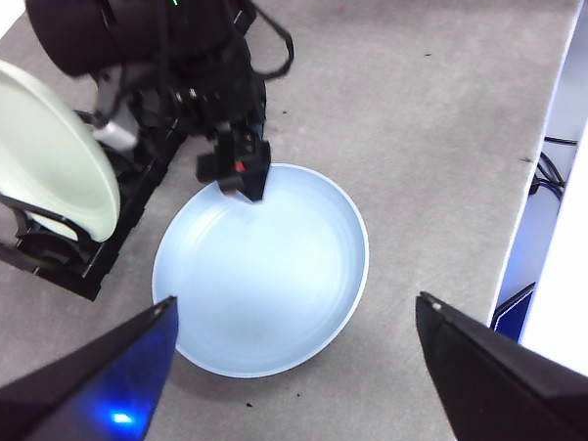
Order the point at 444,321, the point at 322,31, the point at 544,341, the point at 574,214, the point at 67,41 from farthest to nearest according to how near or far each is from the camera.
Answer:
the point at 322,31, the point at 574,214, the point at 544,341, the point at 67,41, the point at 444,321

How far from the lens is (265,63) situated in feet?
1.75

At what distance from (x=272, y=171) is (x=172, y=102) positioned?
0.448 feet

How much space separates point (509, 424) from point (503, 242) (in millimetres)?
315

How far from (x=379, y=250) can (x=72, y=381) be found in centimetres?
33.3

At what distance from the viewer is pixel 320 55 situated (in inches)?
20.28

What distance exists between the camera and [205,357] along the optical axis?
37.4cm

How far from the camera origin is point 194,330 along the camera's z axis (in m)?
0.40

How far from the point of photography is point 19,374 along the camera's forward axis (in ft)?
1.41

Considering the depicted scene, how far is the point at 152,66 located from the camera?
0.29 meters

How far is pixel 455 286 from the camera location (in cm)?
36.5

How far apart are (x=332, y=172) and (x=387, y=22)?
0.20 metres

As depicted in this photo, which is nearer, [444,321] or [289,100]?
[444,321]

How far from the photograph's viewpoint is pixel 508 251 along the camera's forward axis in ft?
1.21

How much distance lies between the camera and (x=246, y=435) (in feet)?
1.17

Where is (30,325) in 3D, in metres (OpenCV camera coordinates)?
(-0.265, 0.106, 0.453)

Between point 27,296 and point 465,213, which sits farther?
point 27,296

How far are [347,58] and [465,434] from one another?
0.46 metres

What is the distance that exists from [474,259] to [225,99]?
0.24 m

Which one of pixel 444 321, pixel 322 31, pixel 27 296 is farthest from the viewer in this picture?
pixel 322 31

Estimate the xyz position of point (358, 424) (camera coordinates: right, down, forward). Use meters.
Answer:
(0.049, 0.156, 0.339)

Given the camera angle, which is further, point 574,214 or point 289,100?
point 289,100

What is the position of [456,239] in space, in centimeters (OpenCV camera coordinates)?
(14.0, 1.6, 38.2)
